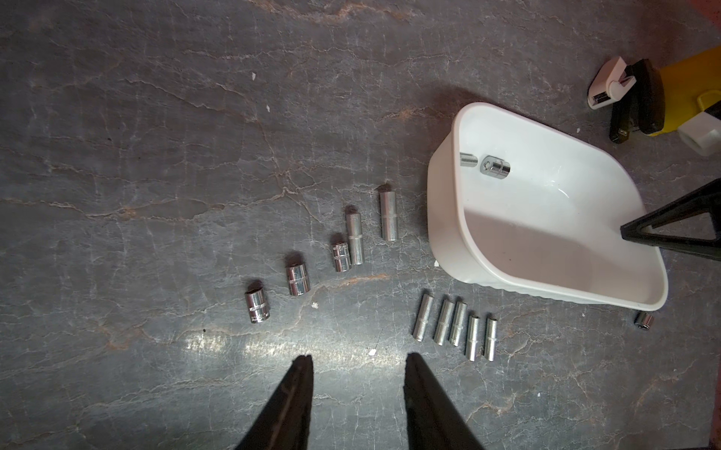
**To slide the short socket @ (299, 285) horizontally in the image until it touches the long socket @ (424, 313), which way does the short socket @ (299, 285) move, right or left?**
Right.

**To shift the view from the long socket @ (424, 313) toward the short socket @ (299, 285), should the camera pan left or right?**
Left.

